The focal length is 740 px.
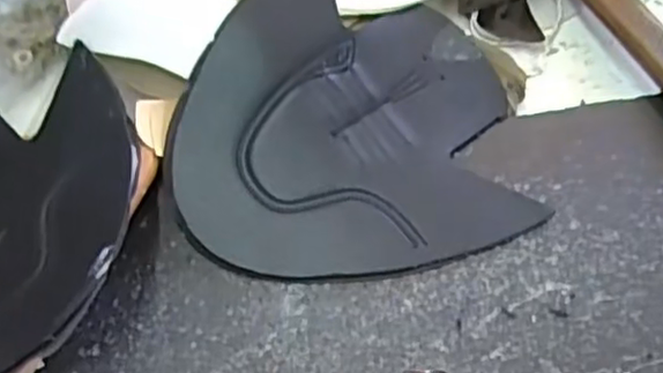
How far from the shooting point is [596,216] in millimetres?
355

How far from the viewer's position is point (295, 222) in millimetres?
363

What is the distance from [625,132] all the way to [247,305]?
0.696 ft

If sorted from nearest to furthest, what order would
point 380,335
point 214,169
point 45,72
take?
point 380,335 < point 214,169 < point 45,72

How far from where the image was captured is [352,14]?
406mm

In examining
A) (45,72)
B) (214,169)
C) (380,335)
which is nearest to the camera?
(380,335)

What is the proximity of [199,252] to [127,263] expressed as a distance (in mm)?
35

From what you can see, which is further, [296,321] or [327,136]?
[327,136]

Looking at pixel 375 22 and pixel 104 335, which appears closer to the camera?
pixel 104 335

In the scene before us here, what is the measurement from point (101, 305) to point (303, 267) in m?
0.096

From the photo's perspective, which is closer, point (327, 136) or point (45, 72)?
point (327, 136)

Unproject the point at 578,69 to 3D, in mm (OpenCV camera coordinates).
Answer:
(141, -67, 421)

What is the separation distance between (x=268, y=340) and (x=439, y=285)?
0.083m

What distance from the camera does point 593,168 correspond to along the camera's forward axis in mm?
370

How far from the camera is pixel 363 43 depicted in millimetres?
399

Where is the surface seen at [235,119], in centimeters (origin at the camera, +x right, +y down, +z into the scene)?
(-4.9, -3.4, 38.1)

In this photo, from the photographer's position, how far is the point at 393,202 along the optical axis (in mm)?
365

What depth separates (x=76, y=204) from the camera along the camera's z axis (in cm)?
35.3

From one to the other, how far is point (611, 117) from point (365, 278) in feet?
0.520

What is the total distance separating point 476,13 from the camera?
1.440 feet

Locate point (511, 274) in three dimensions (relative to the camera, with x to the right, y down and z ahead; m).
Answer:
(0.084, 0.041, 0.343)

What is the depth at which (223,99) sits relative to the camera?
15.05 inches

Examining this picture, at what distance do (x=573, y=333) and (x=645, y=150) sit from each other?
0.109 m
